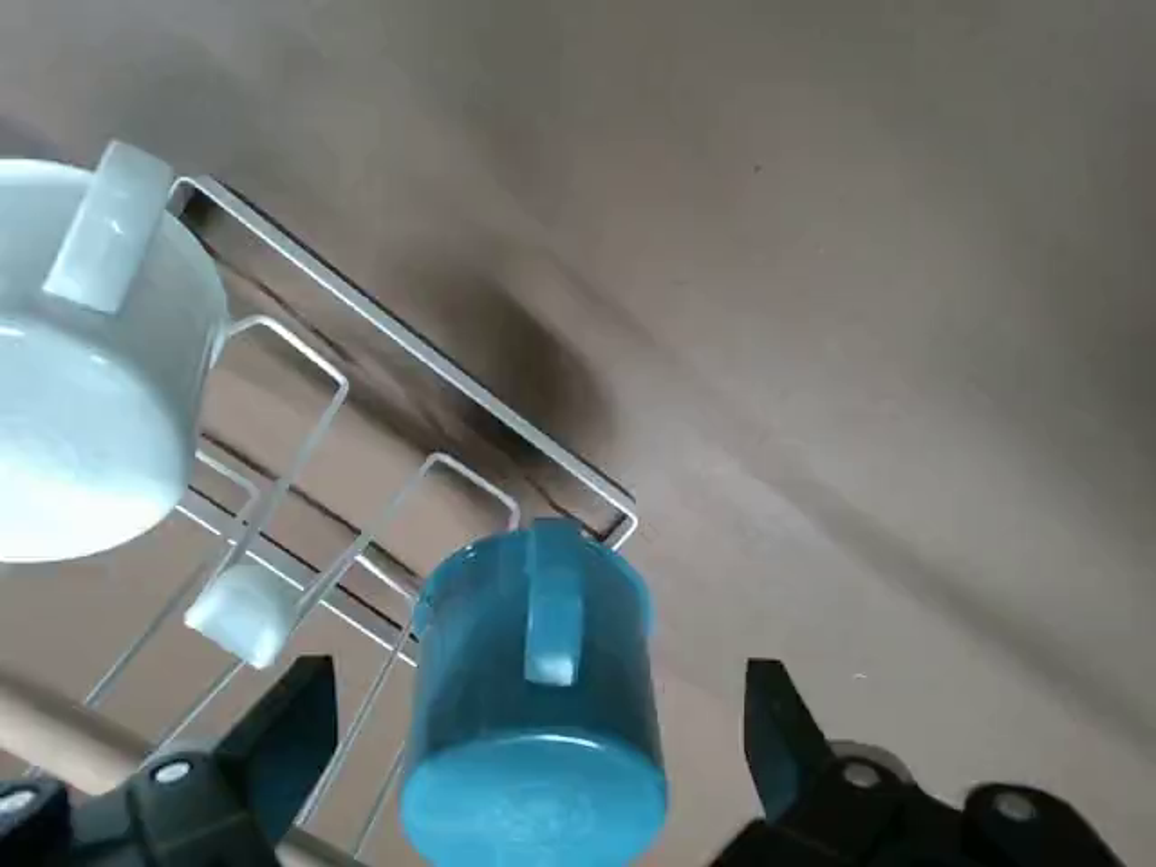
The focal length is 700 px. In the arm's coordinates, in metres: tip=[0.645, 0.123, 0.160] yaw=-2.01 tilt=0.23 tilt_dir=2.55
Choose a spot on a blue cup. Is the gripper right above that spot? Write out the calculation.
Blue cup: pixel (535, 705)
Where the gripper would land: (547, 650)
Error right in the picture: about -0.002 m
Error up in the picture: about -0.010 m
Picture right, in the arm's axes = (cos(yaw), sin(yaw)) = (cos(-2.01), sin(-2.01)) = (-0.425, -0.905)
Picture up, in the arm's axes = (-sin(yaw), cos(yaw)) = (0.905, -0.425)
Move = error right * picture right + error up * picture up = -0.002 * (-0.425, -0.905) + (-0.010) * (0.905, -0.425) = (-0.008, 0.006) m
New position = tip + move = (0.645, 0.123) + (-0.008, 0.006) = (0.637, 0.129) m
Length of the move = sqrt((-0.008)^2 + 0.006^2) = 0.010 m
Lined up (within 0.02 m)? 0.010 < 0.02, so yes
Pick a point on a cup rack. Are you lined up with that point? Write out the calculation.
Cup rack: pixel (419, 349)
Where the gripper would land: (547, 650)
Error right in the picture: about -0.069 m
Error up in the picture: about 0.035 m
Picture right, in the arm's axes = (cos(yaw), sin(yaw)) = (cos(-2.01), sin(-2.01)) = (-0.425, -0.905)
Picture up, in the arm's axes = (-sin(yaw), cos(yaw)) = (0.905, -0.425)
Move = error right * picture right + error up * picture up = -0.069 * (-0.425, -0.905) + 0.035 * (0.905, -0.425) = (0.061, 0.048) m
New position = tip + move = (0.645, 0.123) + (0.061, 0.048) = (0.706, 0.171) m
Length of the move = sqrt(0.061^2 + 0.048^2) = 0.078 m
Lined up (within 0.02 m)? 0.078 >= 0.02, so no
